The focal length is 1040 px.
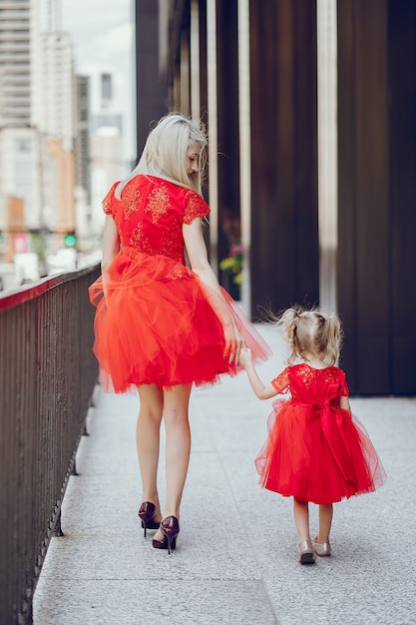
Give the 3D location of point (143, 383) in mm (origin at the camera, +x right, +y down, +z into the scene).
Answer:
(-326, 359, 5246)

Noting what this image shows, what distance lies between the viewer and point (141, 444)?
548cm

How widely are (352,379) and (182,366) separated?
209 inches

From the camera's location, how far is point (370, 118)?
9930 mm

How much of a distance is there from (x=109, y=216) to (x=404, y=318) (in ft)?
17.3

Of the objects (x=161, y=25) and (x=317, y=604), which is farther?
(x=161, y=25)

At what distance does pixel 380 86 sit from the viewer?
9.93m

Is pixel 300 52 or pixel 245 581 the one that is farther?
pixel 300 52

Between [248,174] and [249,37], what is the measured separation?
238 centimetres

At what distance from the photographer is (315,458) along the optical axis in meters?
4.84

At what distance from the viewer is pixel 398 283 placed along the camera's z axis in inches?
394

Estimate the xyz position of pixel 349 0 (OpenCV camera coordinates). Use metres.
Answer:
(1.34, -2.95, 9.88)

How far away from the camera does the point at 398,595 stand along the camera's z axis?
14.7 feet

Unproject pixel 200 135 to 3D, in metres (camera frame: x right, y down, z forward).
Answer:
(-0.04, -0.87, 5.14)

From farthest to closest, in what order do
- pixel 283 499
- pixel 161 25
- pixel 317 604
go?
pixel 161 25
pixel 283 499
pixel 317 604

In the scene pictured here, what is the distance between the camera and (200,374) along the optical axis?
5.14 m

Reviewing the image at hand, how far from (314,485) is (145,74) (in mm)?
56832

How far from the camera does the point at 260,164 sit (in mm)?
18391

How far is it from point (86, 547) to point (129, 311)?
1238 mm

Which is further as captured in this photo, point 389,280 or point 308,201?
point 308,201

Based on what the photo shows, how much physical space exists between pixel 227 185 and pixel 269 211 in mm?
7365

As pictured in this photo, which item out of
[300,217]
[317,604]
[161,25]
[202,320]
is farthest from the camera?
[161,25]

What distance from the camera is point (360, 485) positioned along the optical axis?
194 inches
